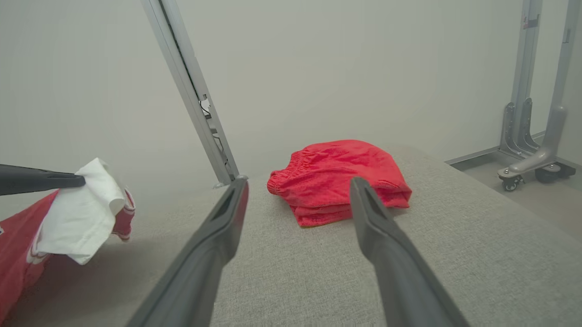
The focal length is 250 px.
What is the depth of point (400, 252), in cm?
7.2
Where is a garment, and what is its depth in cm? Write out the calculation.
Location: (310, 184)
Opposite edges: (272, 193), (398, 168)
Size in the image = √((398 − 272)² + (193 − 168)²) = 128 px
Real size ≈ 15.8 cm
Depth = focal length × real size / size in the image = 250 × 15.8 / 128 = 30.9 cm
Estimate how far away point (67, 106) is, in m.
0.629
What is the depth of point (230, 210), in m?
0.087
